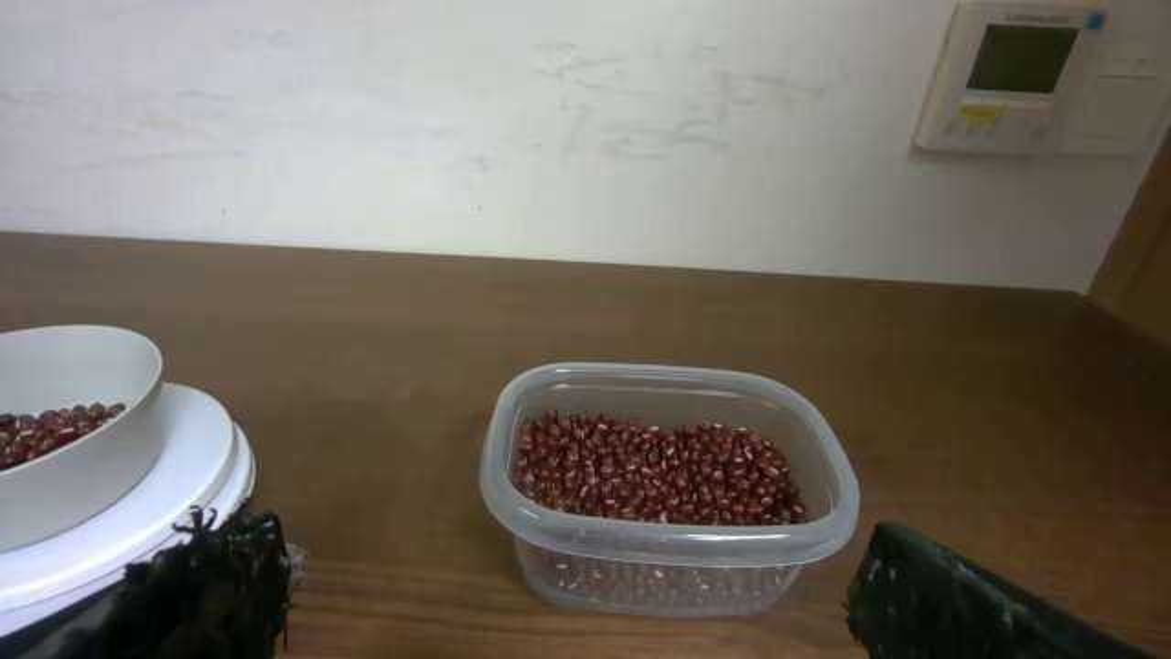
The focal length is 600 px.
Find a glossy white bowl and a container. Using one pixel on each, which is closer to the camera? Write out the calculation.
Glossy white bowl: pixel (70, 365), depth ~ 29.8 cm
Container: pixel (612, 566), depth ~ 24.2 cm
Comparison: 24.2 < 29.8
Closer: container
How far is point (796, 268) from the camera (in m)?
0.633
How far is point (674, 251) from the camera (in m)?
0.623
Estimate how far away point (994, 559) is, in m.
0.313
